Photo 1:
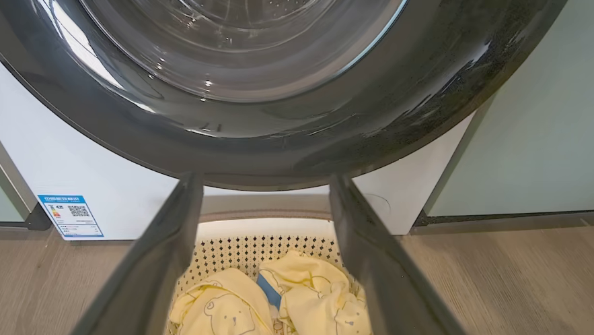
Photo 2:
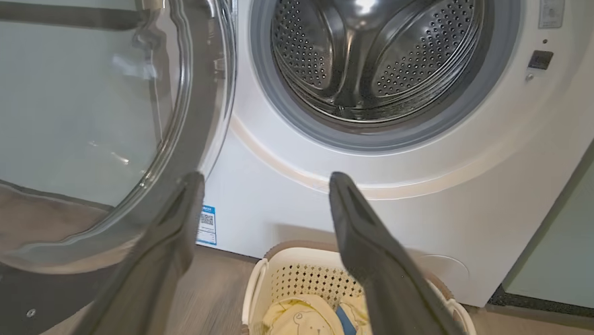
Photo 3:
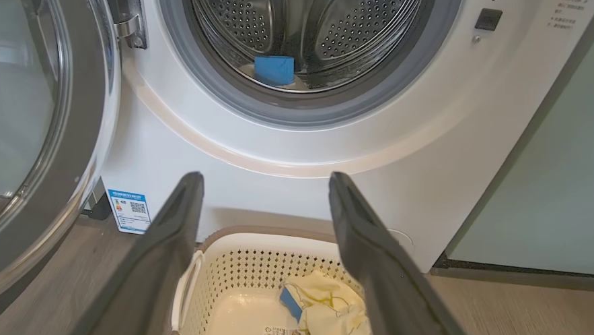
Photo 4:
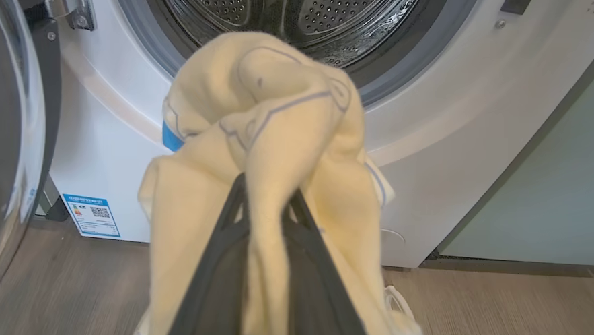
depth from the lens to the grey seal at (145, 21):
0.293 metres
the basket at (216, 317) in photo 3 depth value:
0.555 metres
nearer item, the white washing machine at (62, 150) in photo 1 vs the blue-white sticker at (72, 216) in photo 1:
the white washing machine
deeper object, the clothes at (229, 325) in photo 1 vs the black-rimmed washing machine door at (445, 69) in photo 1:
the clothes
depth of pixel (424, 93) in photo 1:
0.330 metres
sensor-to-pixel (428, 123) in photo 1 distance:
0.354 metres
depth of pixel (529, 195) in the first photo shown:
0.568 metres
